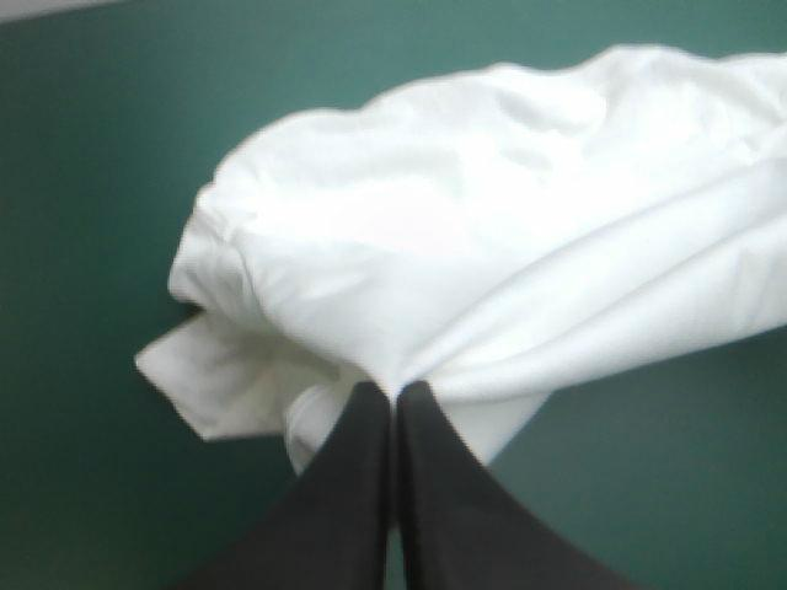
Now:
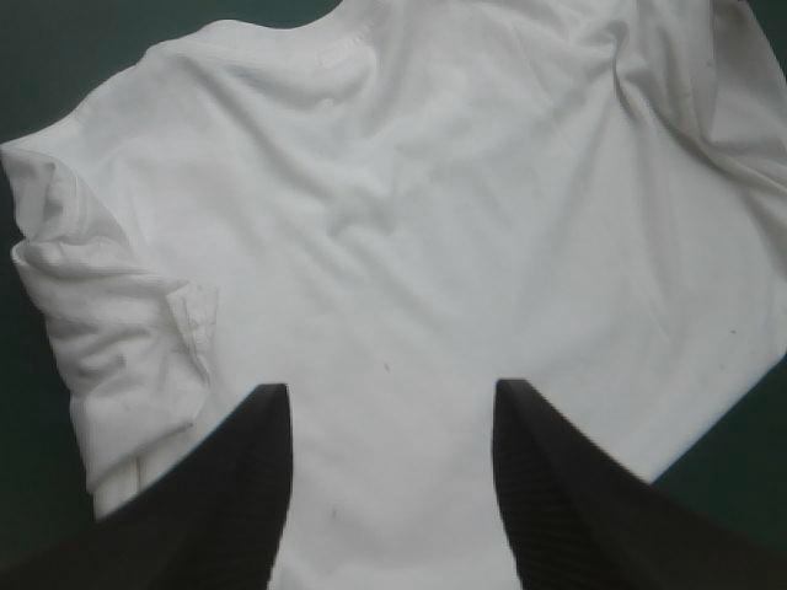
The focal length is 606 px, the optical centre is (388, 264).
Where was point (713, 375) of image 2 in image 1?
out of view
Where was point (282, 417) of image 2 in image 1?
on the gripper
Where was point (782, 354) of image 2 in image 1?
out of view
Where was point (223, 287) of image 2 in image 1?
hidden
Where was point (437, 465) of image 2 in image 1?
out of view
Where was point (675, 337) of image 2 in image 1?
out of view
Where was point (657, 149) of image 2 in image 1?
out of view
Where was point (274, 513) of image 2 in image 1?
on the gripper
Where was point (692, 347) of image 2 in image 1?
out of view
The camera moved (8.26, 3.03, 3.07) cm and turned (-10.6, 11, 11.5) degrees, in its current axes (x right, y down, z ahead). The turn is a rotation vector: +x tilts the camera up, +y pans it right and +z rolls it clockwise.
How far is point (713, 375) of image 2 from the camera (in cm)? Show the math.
Same point in image 1: out of view, so can't triangulate
Estimated depth: about 37.6 cm
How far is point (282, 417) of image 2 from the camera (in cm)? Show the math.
Same point in image 1: it moves with the camera, so can't triangulate
Estimated depth: about 10.8 cm
